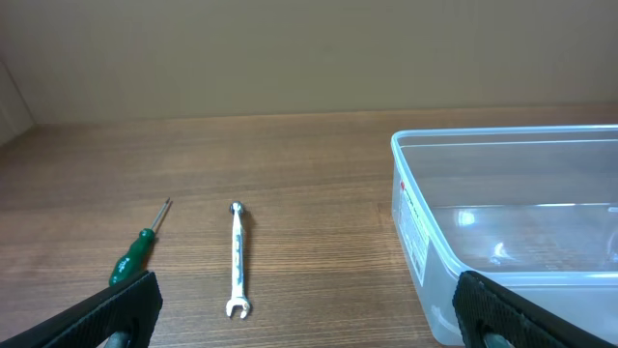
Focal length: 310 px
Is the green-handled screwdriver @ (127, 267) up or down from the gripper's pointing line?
down
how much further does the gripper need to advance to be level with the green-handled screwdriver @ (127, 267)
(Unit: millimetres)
around 154 mm
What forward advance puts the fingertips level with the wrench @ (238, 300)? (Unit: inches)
around 4.9 in
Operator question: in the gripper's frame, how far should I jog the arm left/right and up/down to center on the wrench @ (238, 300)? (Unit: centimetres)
6.1 cm to the left / 14.4 cm down
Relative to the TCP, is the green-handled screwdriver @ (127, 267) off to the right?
no
